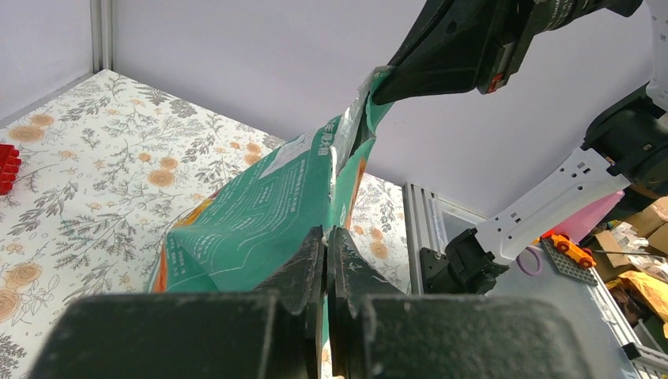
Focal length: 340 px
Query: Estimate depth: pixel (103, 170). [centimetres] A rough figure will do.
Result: 53cm
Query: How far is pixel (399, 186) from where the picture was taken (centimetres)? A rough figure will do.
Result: 87cm
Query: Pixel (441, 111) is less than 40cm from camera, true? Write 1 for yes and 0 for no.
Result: 0
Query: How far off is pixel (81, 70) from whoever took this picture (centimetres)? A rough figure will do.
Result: 68cm
